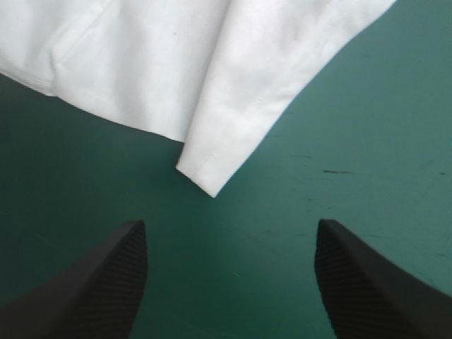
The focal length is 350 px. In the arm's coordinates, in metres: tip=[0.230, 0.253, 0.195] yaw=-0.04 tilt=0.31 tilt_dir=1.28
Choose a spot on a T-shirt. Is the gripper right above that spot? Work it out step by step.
T-shirt: at (211, 173)
Going straight down, the gripper lands at: (214, 192)
Error right in the picture ≈ -0.002 m
Error up in the picture ≈ 0.013 m
Picture right, in the arm's axes = (cos(yaw), sin(yaw)) = (cos(-0.04), sin(-0.04)) = (0.999, -0.040)
Picture up, in the arm's axes = (-sin(yaw), cos(yaw)) = (0.040, 0.999)
Move = error right × picture right + error up × picture up = -0.002 × (0.999, -0.040) + 0.013 × (0.040, 0.999) = (-0.001, 0.013) m
New position = tip + move = (0.230, 0.253) + (-0.001, 0.013) = (0.229, 0.266) m
Length of the move = √((-0.001)² + 0.013²) = 0.013 m
Lined up (within 0.02 m)? 0.013 < 0.02, so yes
